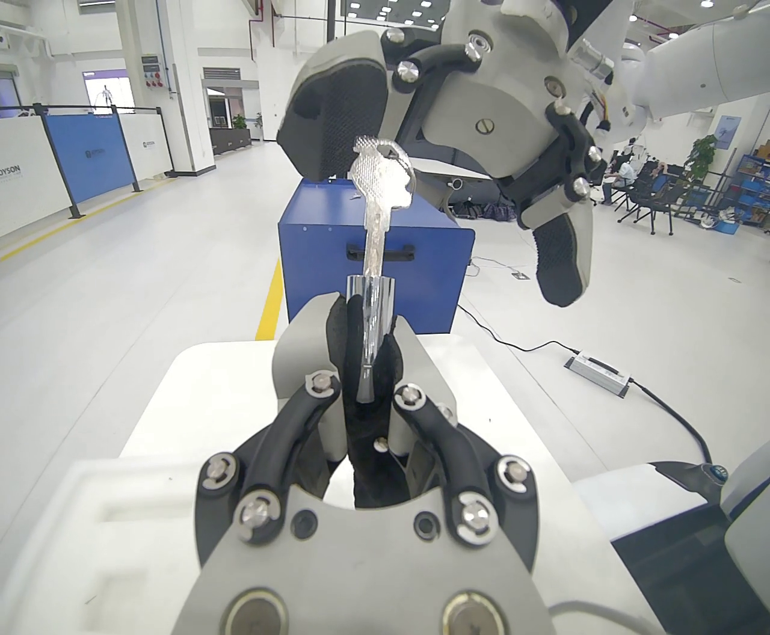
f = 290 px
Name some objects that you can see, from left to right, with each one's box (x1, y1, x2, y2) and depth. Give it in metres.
- white plastic tray: [0, 458, 200, 635]; 0.250 m
- blue partition panel: [46, 114, 134, 203]; 3.236 m
- white partition panel: [119, 112, 171, 180]; 4.419 m
- blue metal box: [279, 179, 475, 334]; 0.570 m
- white power adapter: [565, 351, 630, 398]; 1.386 m
- black office chair: [618, 179, 687, 236]; 4.363 m

